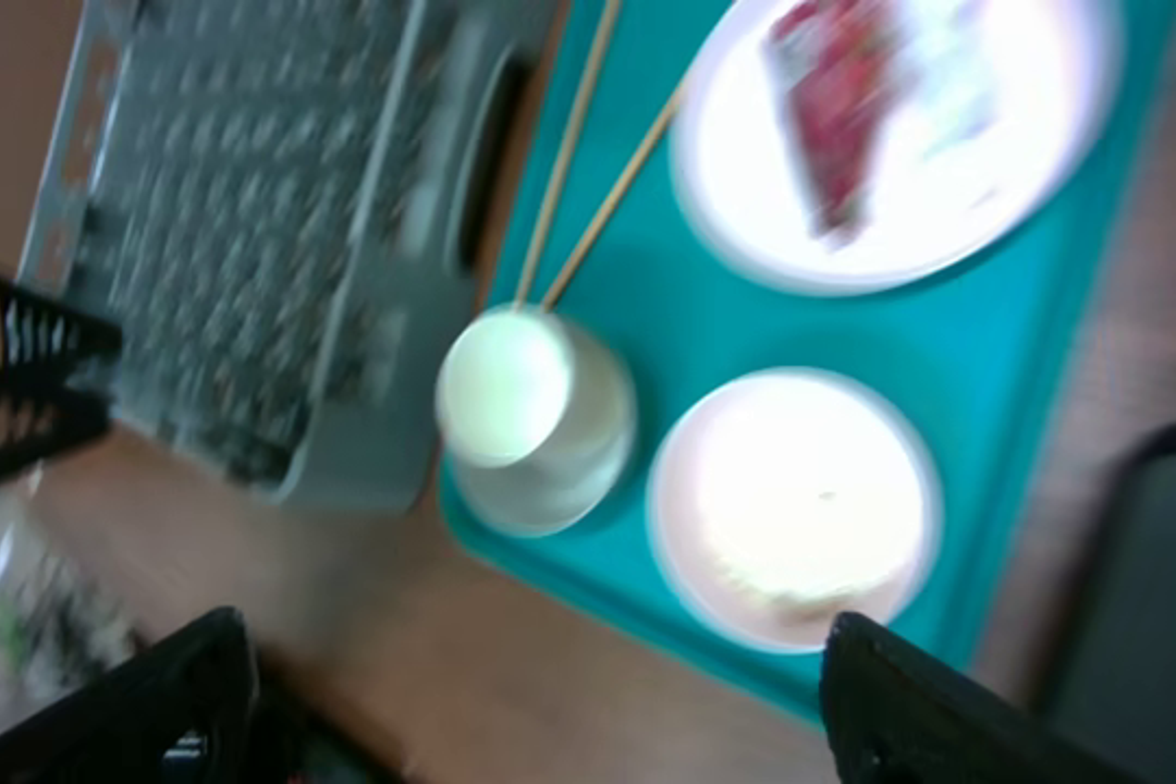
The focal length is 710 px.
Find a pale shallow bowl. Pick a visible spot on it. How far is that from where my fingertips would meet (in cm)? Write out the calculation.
Where the fingertips would meet: pixel (532, 648), depth ≈ 9.5 cm
Pale shallow bowl: pixel (769, 630), depth ≈ 31.6 cm
Forward = object depth - fingertip depth = 31.6 - 9.5 = 22.1 cm
Right of the fingertips ≈ 10.6 cm
Down from the fingertips ≈ 7.3 cm
Total distance = sqrt(forward^2 + right^2 + down^2) = sqrt(22.1^2 + 10.6^2 + 7.3^2) = 25.6 cm
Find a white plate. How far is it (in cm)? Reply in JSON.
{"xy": [954, 197], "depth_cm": 32.0}
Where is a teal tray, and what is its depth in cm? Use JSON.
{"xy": [954, 340], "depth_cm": 32.0}
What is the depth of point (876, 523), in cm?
31.3
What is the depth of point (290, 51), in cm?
60.4
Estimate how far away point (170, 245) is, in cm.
68.3
